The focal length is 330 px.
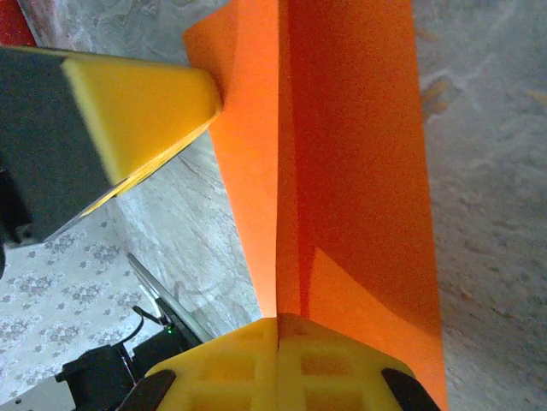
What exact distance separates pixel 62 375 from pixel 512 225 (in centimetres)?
45.1

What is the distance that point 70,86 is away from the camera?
87mm

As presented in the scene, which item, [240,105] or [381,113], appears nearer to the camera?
[381,113]

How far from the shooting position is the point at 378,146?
0.254 ft

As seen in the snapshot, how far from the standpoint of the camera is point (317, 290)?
0.403ft

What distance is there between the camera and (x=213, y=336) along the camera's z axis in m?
0.321

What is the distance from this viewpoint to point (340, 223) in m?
0.098

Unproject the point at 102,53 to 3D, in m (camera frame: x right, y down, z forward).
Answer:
(-0.117, -0.104, 0.225)

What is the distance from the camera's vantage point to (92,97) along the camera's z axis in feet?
0.289

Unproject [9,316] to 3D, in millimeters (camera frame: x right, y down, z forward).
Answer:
(-470, 196, 587)

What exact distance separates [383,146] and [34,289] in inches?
28.43

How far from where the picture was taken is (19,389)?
60.9cm

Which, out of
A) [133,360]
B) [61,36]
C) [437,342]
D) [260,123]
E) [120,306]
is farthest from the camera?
[120,306]

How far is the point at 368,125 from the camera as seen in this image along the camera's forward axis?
7.7 cm

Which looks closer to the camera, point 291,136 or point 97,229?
point 291,136

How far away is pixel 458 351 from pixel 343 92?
0.070m

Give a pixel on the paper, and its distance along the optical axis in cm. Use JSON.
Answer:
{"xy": [358, 171], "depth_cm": 8.5}

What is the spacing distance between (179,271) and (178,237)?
0.065 metres
